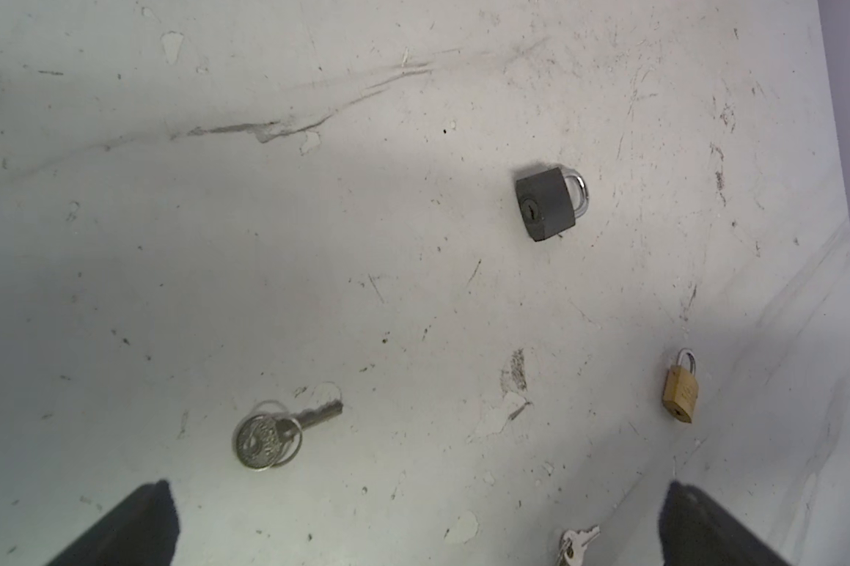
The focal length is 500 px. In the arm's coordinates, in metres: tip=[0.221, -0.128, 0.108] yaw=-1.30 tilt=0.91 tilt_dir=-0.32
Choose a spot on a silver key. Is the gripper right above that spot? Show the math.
Silver key: at (268, 434)
Where the gripper would land: (259, 455)
Offset right in the picture ≈ 0.003 m
Offset up in the picture ≈ 0.006 m
Picture right, in the arm's axes = (cos(yaw), sin(yaw)) = (cos(-1.30), sin(-1.30)) = (0.267, -0.964)
Picture up, in the arm's axes = (-sin(yaw), cos(yaw)) = (0.964, 0.267)
Move = offset right · picture right + offset up · picture up = 0.003 · (0.267, -0.964) + 0.006 · (0.964, 0.267) = (0.007, -0.001) m
Target = tip + move = (0.221, -0.128) + (0.007, -0.001) = (0.228, -0.129) m
Distance to move = √(0.007² + (-0.001)²) = 0.007 m
Lined up (within 0.02 m)? 0.007 < 0.02, so yes
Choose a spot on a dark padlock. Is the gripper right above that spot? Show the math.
Dark padlock: at (551, 214)
Where the gripper would land: (259, 455)
Offset right in the picture ≈ 0.138 m
Offset up in the picture ≈ 0.098 m
Picture right, in the arm's axes = (cos(yaw), sin(yaw)) = (cos(-1.30), sin(-1.30)) = (0.267, -0.964)
Picture up, in the arm's axes = (-sin(yaw), cos(yaw)) = (0.964, 0.267)
Move = offset right · picture right + offset up · picture up = 0.138 · (0.267, -0.964) + 0.098 · (0.964, 0.267) = (0.131, -0.107) m
Target = tip + move = (0.221, -0.128) + (0.131, -0.107) = (0.352, -0.235) m
Distance to move = √(0.131² + (-0.107)²) = 0.169 m
Lined up (within 0.02 m)? 0.169 ≥ 0.02, so no
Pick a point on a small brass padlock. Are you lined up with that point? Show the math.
Small brass padlock: at (683, 388)
Where the gripper would land: (259, 455)
Offset right in the picture ≈ 0.262 m
Offset up in the picture ≈ 0.012 m
Picture right, in the arm's axes = (cos(yaw), sin(yaw)) = (cos(-1.30), sin(-1.30)) = (0.267, -0.964)
Picture up, in the arm's axes = (-sin(yaw), cos(yaw)) = (0.964, 0.267)
Move = offset right · picture right + offset up · picture up = 0.262 · (0.267, -0.964) + 0.012 · (0.964, 0.267) = (0.082, -0.249) m
Target = tip + move = (0.221, -0.128) + (0.082, -0.249) = (0.303, -0.377) m
Distance to move = √(0.082² + (-0.249)²) = 0.262 m
Lined up (within 0.02 m)? 0.262 ≥ 0.02, so no
